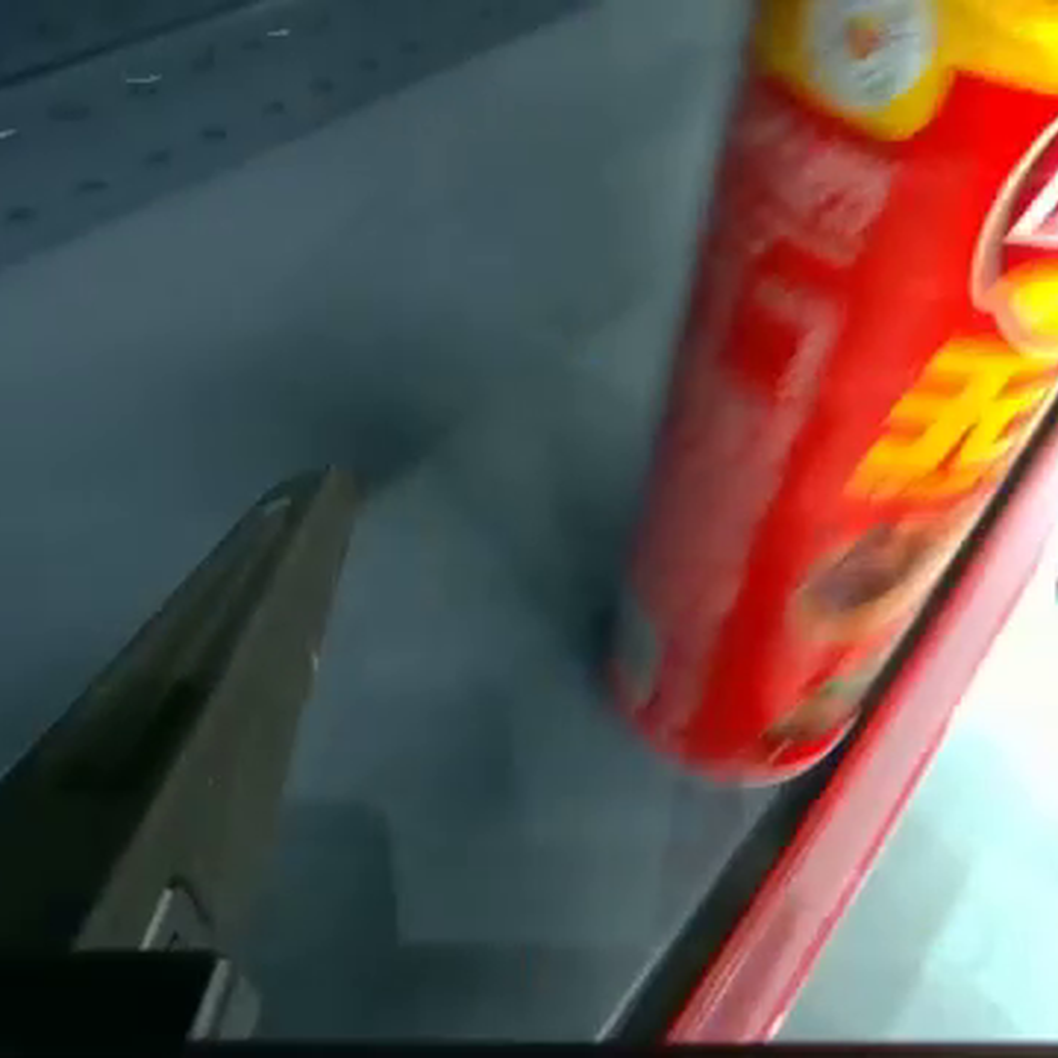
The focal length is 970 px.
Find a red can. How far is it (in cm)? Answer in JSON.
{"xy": [971, 136], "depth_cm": 11.2}
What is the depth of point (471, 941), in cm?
20.7
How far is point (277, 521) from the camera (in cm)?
11.2
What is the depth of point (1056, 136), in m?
0.111
